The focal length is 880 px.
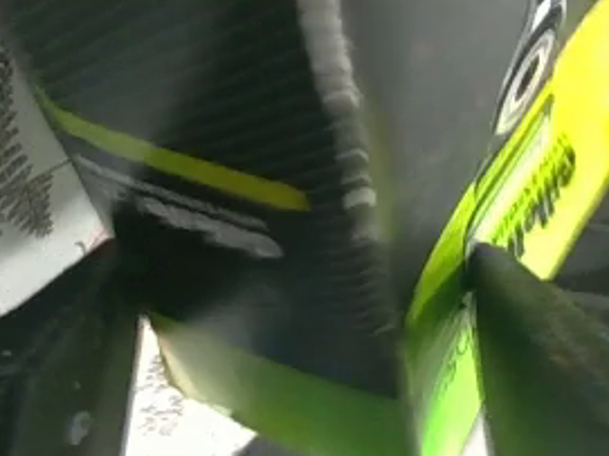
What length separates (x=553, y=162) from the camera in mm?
156

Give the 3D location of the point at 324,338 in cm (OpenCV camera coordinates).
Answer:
(0.3, 1.5, 12.3)

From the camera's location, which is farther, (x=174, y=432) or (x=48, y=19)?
(x=174, y=432)

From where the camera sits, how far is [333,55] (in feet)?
0.280

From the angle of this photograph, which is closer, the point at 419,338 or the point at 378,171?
the point at 378,171

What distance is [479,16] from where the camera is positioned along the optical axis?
108 mm

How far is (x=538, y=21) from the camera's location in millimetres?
125

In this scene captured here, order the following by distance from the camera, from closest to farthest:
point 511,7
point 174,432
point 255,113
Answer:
1. point 255,113
2. point 511,7
3. point 174,432

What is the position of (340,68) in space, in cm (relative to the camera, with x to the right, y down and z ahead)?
(0.4, -1.6, 8.7)

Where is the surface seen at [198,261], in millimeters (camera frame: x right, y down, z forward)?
(-15, 4, 123)

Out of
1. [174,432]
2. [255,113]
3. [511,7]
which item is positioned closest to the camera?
[255,113]

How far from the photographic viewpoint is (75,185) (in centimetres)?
18.0

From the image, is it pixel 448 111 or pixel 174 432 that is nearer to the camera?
pixel 448 111

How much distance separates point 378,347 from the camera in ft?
0.393

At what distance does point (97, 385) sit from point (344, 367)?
0.111 ft

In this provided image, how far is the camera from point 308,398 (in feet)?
0.450

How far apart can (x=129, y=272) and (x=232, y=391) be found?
0.028m

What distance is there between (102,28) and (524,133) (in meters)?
0.072

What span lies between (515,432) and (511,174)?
0.041 metres

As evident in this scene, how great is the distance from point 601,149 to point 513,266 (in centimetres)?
5.7

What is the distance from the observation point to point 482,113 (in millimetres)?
119

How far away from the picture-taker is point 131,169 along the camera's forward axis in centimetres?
11.3

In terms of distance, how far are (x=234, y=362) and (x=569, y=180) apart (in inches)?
2.88
